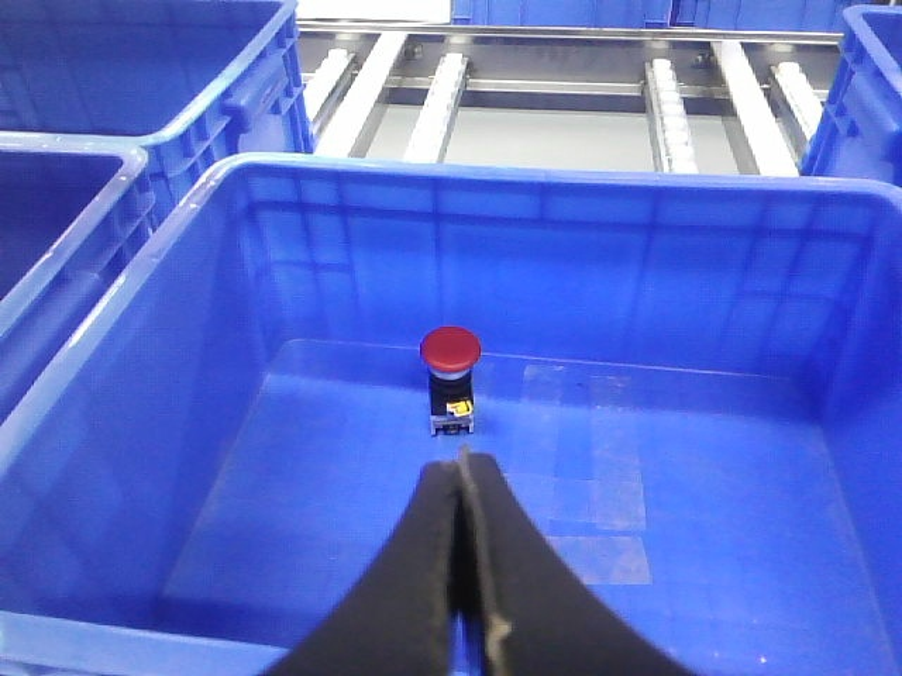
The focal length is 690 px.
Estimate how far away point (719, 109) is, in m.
0.976
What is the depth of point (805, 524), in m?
0.425
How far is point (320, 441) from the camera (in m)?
0.482
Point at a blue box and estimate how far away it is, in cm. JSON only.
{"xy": [66, 247], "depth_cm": 38.8}
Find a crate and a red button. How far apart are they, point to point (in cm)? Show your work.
Crate: pixel (687, 376), depth ≈ 51.5 cm
Red button: pixel (448, 348), depth ≈ 44.2 cm
Offset in the image plane ≈ 17.8 cm
Depth offset = 51.5 - 44.2 = 7.3 cm
Straight-line distance = √(offset in the image plane² + depth offset²) = √(17.8² + 7.3²) = 19.2 cm
